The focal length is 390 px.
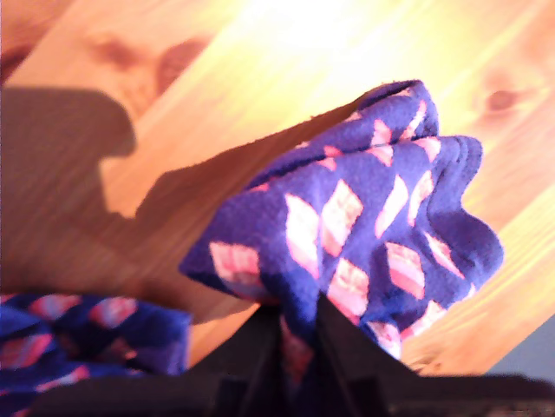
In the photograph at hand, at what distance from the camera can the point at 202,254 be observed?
10.7cm

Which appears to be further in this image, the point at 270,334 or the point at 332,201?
the point at 332,201

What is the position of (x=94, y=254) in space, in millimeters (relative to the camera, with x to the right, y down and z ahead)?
(-97, 20, 198)

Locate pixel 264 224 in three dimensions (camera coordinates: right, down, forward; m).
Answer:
(-0.006, 0.002, 0.099)

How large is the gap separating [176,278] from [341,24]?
0.496ft

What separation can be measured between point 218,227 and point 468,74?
167mm

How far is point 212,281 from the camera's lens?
0.355 feet

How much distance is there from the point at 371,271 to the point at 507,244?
13.7cm

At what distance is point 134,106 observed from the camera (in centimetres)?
17.7

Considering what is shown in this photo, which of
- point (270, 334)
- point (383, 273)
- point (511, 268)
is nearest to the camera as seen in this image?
point (270, 334)

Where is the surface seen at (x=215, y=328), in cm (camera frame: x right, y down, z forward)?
(-4.2, 6.5, 22.7)

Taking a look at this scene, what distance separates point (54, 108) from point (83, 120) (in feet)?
0.040

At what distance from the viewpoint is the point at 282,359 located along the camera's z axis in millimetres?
102

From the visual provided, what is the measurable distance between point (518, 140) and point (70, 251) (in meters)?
0.246

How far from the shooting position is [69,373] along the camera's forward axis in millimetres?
177

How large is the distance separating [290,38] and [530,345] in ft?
0.873

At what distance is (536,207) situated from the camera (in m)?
0.240

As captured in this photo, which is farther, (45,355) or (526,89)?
(526,89)

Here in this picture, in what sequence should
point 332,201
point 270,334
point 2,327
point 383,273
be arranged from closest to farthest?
point 270,334 < point 332,201 < point 383,273 < point 2,327

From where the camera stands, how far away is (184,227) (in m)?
0.202

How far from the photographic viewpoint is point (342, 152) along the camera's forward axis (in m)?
0.148

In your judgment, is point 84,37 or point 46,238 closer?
point 84,37

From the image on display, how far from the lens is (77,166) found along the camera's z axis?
0.596 ft
